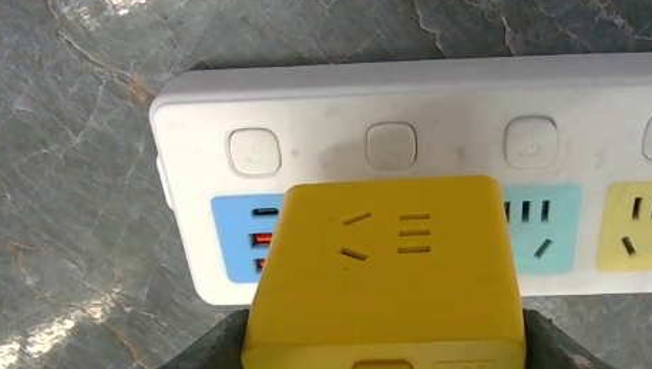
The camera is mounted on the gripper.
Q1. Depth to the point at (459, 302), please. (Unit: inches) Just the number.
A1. 4.8

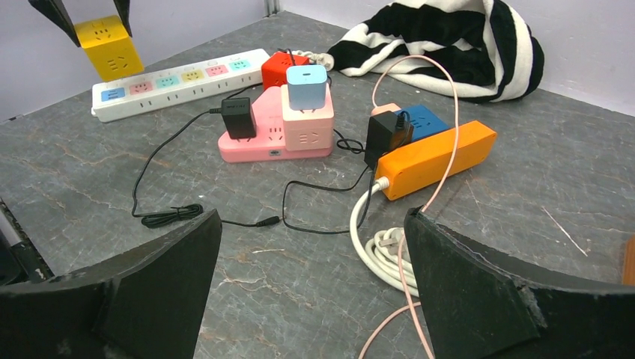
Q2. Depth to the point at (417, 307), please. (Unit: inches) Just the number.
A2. 11.8

